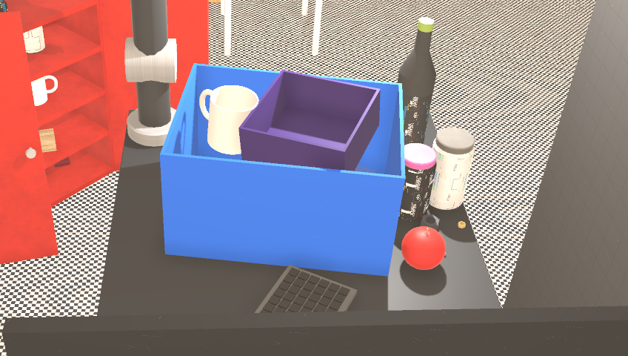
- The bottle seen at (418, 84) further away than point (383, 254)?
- Yep
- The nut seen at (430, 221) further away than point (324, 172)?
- Yep
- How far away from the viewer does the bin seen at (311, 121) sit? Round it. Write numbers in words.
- One hundred fifty-two centimetres
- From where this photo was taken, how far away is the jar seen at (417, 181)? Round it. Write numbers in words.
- One hundred fifty-two centimetres
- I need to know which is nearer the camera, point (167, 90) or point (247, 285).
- Point (247, 285)
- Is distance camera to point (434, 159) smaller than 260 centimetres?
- Yep
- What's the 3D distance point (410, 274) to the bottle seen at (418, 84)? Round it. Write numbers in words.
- Forty centimetres
